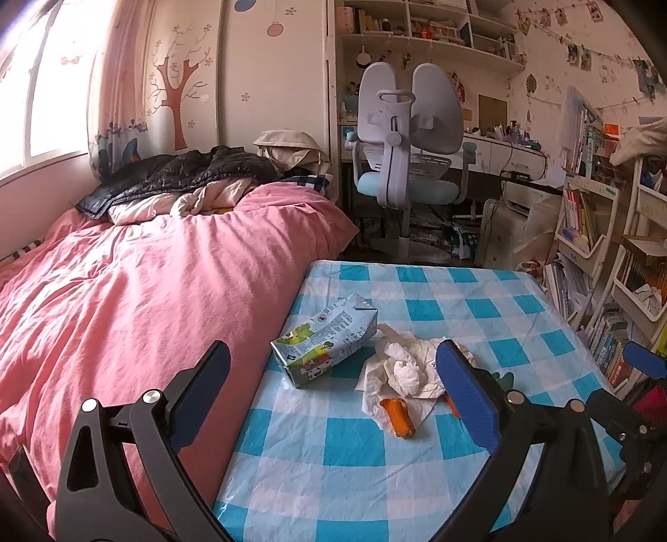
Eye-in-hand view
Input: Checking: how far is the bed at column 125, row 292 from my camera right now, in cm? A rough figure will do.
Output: 35 cm.
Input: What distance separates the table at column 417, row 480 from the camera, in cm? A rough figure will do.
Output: 16 cm.
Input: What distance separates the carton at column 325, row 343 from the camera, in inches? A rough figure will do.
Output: 11 in.
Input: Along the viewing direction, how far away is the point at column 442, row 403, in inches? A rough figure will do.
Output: 9 in.
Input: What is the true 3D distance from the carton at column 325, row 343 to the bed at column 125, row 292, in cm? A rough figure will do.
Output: 38 cm.
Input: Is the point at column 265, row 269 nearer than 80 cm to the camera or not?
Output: Yep.
